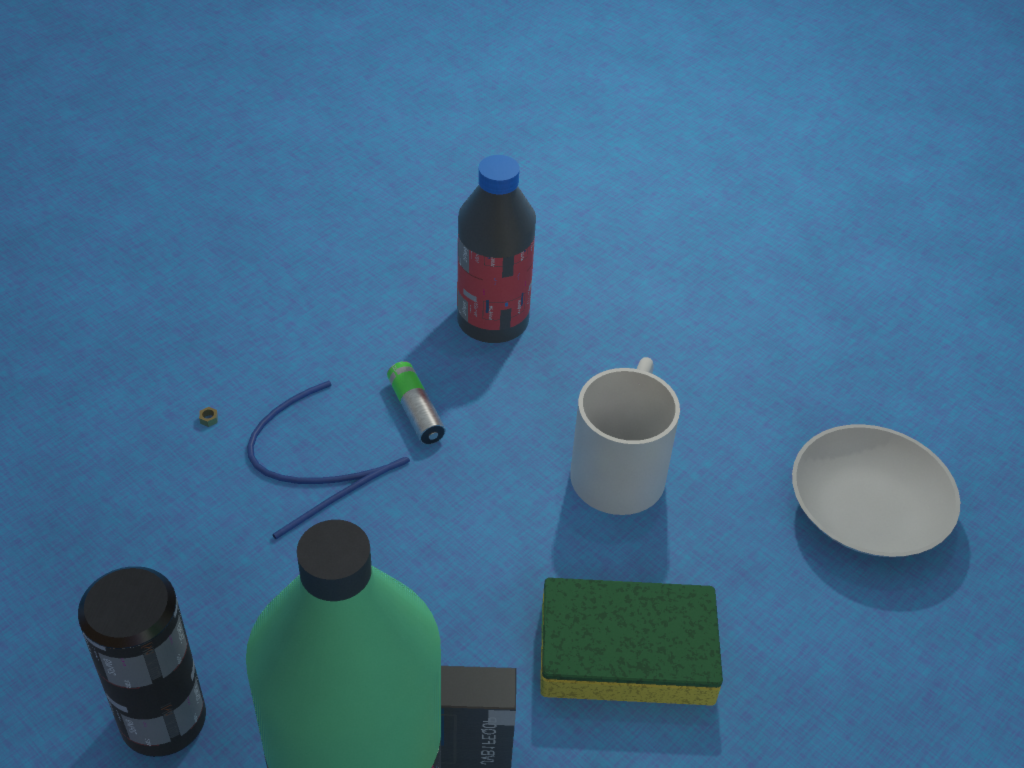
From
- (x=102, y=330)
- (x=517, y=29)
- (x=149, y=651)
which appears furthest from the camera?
(x=517, y=29)

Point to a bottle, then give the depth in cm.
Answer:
(495,254), 98.6 cm

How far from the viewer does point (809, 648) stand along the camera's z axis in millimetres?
876

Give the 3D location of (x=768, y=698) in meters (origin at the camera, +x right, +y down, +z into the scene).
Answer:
(0.166, 0.203, 0.850)

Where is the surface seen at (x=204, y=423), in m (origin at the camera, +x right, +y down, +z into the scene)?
(-0.230, 0.030, 0.984)

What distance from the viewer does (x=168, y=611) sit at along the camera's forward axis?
723mm

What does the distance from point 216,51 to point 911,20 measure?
0.73m

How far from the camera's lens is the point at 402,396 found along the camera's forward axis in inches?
39.07

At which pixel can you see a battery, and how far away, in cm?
(416, 403), 98.2 cm

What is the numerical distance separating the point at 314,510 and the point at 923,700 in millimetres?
430

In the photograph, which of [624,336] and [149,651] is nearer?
[149,651]

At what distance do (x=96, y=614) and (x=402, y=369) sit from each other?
34.8cm

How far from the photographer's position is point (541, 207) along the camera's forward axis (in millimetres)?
1172

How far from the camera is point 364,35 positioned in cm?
134.5

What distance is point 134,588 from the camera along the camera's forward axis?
73.0cm

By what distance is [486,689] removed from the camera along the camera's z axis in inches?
29.52

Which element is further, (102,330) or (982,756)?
(102,330)

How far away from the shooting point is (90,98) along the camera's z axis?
1255mm

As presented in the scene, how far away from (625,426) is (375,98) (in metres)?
0.48
